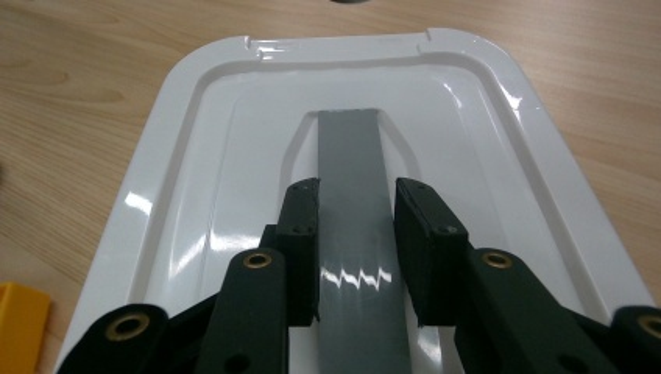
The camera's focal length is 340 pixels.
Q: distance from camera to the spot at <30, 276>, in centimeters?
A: 14.8 centimeters
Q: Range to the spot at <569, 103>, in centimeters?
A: 17.7 centimeters
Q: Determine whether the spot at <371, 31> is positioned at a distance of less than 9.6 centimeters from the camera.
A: no
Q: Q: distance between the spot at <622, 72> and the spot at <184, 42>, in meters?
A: 0.269 meters
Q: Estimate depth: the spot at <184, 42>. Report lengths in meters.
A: 0.233 meters
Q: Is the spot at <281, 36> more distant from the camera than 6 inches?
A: yes
